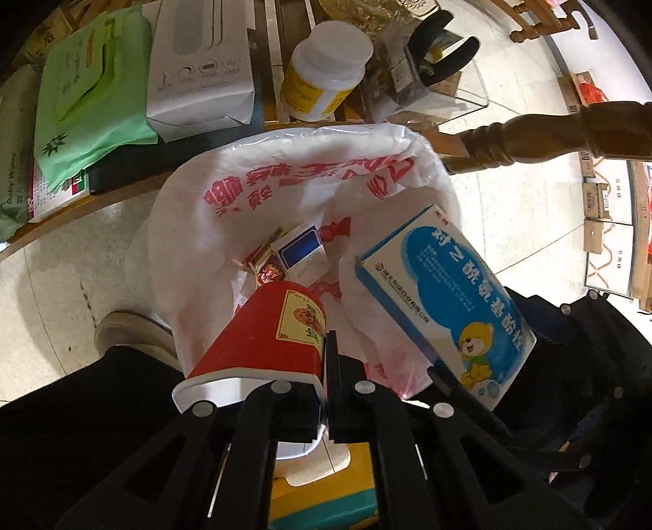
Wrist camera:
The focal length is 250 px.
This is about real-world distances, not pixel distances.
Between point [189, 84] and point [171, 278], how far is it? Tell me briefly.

Approximately 11.5 centimetres.

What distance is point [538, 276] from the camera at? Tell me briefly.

Roughly 69.0 centimetres.

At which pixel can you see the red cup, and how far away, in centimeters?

[269, 330], 10.0 centimetres

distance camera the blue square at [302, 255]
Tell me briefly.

Looks like 32.8 centimetres.

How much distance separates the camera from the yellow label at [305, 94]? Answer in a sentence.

It's about 13.8 centimetres away.

